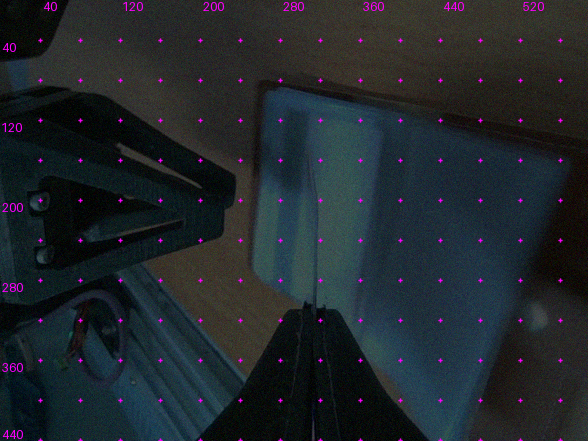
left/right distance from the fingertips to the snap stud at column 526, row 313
5.7 cm right.

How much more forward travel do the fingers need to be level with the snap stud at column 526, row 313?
About 1.4 cm.

